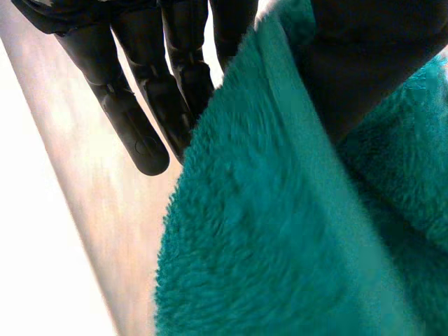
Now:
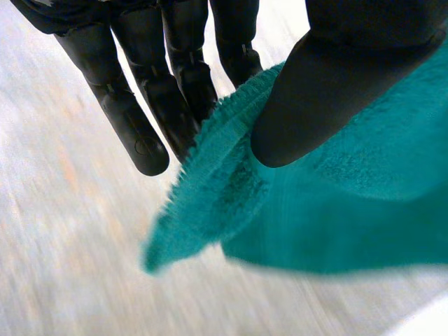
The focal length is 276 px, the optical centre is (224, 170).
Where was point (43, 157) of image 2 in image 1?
[158, 184]
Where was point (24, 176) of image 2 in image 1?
[143, 207]
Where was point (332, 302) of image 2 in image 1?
out of view
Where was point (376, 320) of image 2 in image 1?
out of view
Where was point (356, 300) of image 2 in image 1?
out of view
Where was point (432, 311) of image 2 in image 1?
out of view
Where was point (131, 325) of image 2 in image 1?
out of view
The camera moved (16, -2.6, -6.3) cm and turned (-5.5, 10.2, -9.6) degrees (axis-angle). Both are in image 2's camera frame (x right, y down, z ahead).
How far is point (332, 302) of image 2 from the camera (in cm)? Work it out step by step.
Same point in image 1: out of view, so can't triangulate
Depth by eye ≈ 55.6 cm
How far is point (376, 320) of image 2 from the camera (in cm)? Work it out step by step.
Same point in image 1: out of view, so can't triangulate
Depth by eye ≈ 55.4 cm
